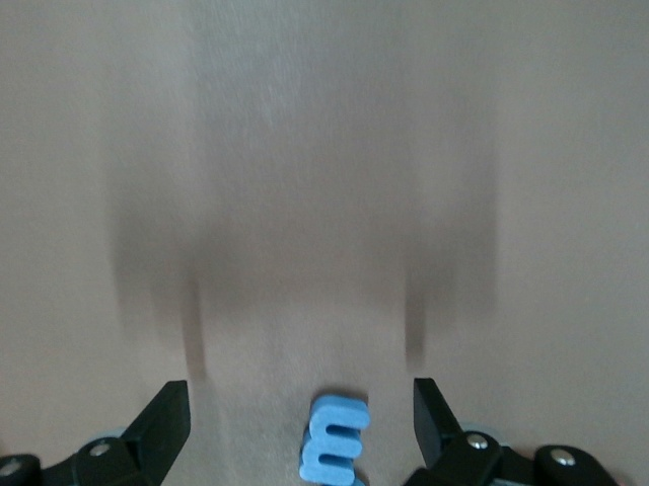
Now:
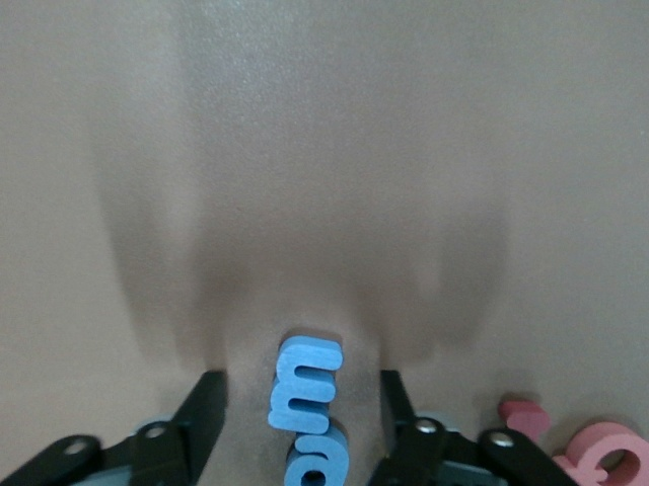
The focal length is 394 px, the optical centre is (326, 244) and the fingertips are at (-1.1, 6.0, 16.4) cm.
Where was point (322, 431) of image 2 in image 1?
[348, 484]
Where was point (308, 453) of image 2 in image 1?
out of view
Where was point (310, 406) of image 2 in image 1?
[338, 461]
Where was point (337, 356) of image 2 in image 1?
[365, 417]
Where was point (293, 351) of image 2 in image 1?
[325, 412]
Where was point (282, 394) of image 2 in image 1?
[313, 449]
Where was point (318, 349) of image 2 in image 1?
[348, 410]
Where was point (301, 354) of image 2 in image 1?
[333, 415]
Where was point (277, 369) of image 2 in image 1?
[310, 427]
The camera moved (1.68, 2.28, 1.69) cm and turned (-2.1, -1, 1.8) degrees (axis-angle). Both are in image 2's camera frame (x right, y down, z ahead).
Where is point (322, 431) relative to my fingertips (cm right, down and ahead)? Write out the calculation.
Same point in image 1: (348, 484)
Lens distortion: small
With the camera's turn undone = (348, 484) rotated by (2.1, 1, -1.8) degrees = (362, 464)
Shift in x = 362 - 322 = 40 px
Pixels from centre = 362 - 326 = 36 px
Depth = (focal length * move right - pixels from centre * move ahead) / shift = (394 * 1.68 - 36 * 1.69) / 40 = (661.92 - 60.84) / 40 = 601.08 / 40 = 15.0 cm
Right of the camera = (x - centre x) * depth / focal length = (322 - 326) * 15.0 / 394 = -0.2 cm
Down from the camera = (y - centre y) * depth / focal length = (431 - 244) * 15.0 / 394 = 7.1 cm
From the fingertips = (right, down, depth) - fingertips = (-0.2, 7.1, 15.0) - (-1.1, 6.0, 16.4) = (0.9, 1.1, -1.4) cm
If I closed now, would that point be between the fingertips? maybe
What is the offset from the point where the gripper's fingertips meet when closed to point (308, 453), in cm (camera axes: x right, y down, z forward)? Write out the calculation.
Same point in image 1: out of view, so can't triangulate
Depth by eye: about 15.4 cm
Right of the camera = (x - centre x) * depth / focal length = (308 - 326) * 15.4 / 394 = -0.7 cm
Down from the camera = (y - centre y) * depth / focal length = (453 - 244) * 15.4 / 394 = 8.2 cm
From the fingertips = (right, down, depth) - fingertips = (-0.7, 8.2, 15.4) - (-1.1, 6.0, 16.4) = (0.4, 2.2, -1.0) cm
If I closed now, would that point be between the fingertips? no
